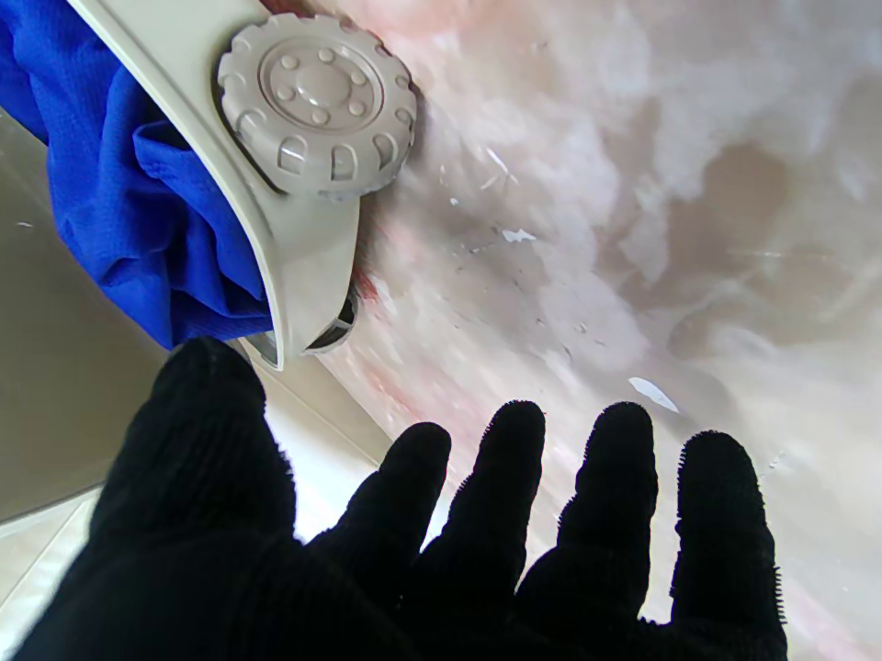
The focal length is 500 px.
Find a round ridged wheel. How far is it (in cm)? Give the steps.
Position in the image: (317, 93)
Endpoints: (221, 89), (414, 123)
Apparent size = √((414 - 221)² + (123 - 89)²) = 196 px
True size ≈ 5.5 cm
Distance = focal length × true size / apparent size = 500 × 5.5 / 196 = 14.0 cm
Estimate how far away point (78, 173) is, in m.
0.197
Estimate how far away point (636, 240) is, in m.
0.136
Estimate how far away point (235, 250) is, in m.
0.194
